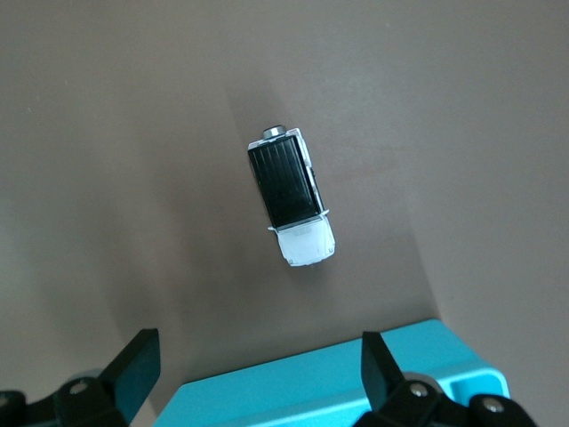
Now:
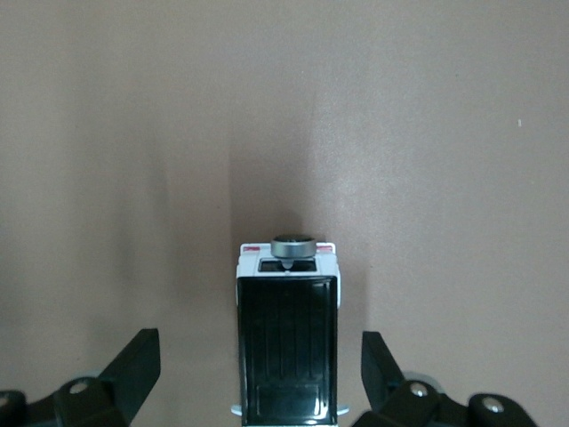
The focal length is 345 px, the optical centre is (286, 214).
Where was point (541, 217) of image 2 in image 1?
[416, 73]
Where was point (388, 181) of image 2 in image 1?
[318, 82]
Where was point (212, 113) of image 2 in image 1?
[210, 77]
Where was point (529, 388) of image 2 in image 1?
[442, 179]
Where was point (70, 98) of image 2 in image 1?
[134, 95]
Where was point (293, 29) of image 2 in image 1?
[238, 15]
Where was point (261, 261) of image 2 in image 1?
[257, 141]
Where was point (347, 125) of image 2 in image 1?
[285, 58]
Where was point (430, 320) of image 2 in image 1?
[369, 156]
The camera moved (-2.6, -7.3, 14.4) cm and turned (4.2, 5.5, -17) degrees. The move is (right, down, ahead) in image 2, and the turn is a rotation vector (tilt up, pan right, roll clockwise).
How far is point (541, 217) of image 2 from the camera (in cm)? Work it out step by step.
Same point in image 1: (416, 73)
Lens distortion: small
Corrected for the turn = (416, 73) rotated by (-4.2, -5.5, 17) degrees = (407, 142)
Disparity in x = 407 − 541 = -134 px
Pixels from centre = 407 − 286 = 121 px
Depth = (focal length × move right − pixels from centre × move ahead) / disparity = (345 × (-2.6) − 121 × 14.4) / (-134) = (-897 − 1742.4) / (-134) = -2639.4 / (-134) = 19.7 cm
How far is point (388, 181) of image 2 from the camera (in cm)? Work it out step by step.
Same point in image 1: (318, 82)
Lens distortion: small
Corrected for the turn = (318, 82) rotated by (-4.2, -5.5, 17) degrees = (317, 121)
Disparity in x = 317 − 388 = -71 px
Pixels from centre = 317 − 286 = 31 px
Depth = (focal length × move right − pixels from centre × move ahead) / disparity = (345 × (-2.6) − 31 × 14.4) / (-71) = (-897 − 446.4) / (-71) = -1343.4 / (-71) = 18.9 cm
